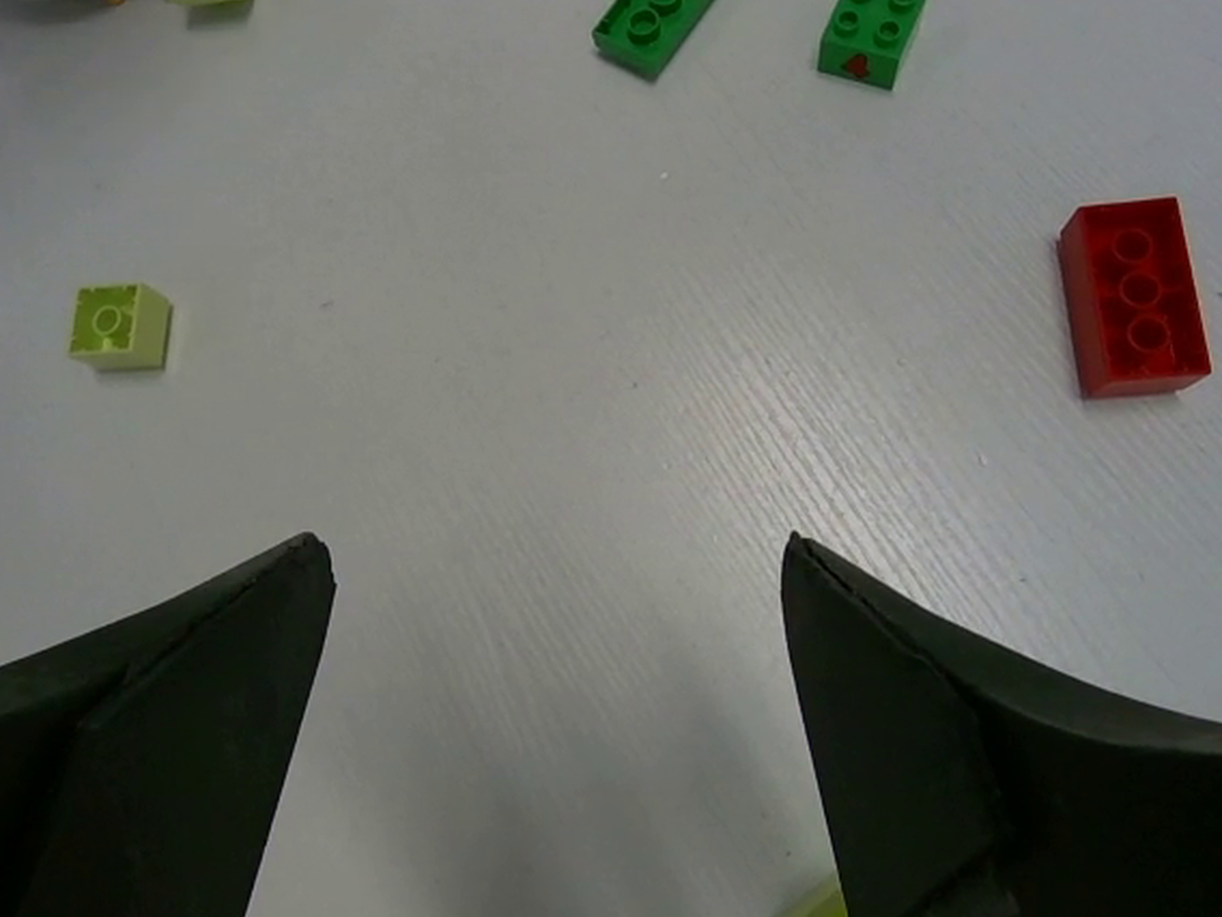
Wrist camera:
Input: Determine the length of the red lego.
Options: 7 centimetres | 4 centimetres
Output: 7 centimetres
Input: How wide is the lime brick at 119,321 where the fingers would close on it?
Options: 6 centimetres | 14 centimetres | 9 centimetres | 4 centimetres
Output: 4 centimetres
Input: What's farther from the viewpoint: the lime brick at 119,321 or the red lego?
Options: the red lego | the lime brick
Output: the lime brick
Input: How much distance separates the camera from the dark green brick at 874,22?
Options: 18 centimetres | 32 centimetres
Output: 32 centimetres
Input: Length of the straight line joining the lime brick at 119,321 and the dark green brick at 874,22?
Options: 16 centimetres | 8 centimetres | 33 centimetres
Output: 33 centimetres
